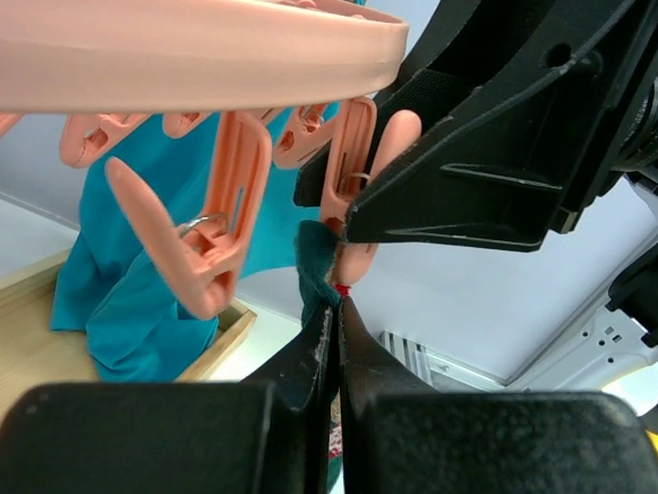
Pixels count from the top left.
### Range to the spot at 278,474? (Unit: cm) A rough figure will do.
4 cm

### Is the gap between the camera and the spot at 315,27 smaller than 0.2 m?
yes

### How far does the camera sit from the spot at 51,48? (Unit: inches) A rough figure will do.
2 in

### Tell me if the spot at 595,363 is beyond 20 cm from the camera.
yes

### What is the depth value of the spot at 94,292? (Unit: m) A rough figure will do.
0.55 m

